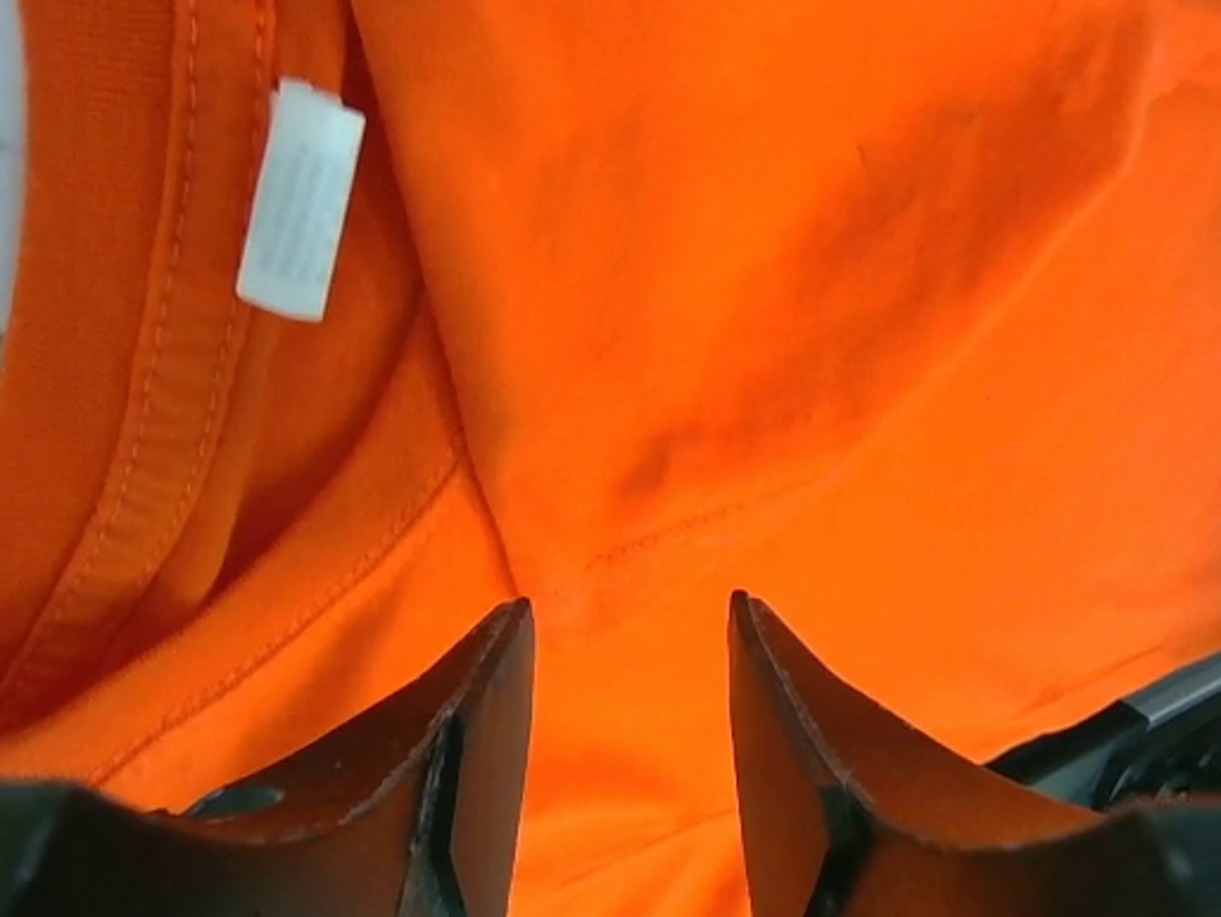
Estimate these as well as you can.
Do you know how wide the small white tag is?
1.1cm
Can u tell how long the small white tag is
2.8cm
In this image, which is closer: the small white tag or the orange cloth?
the small white tag
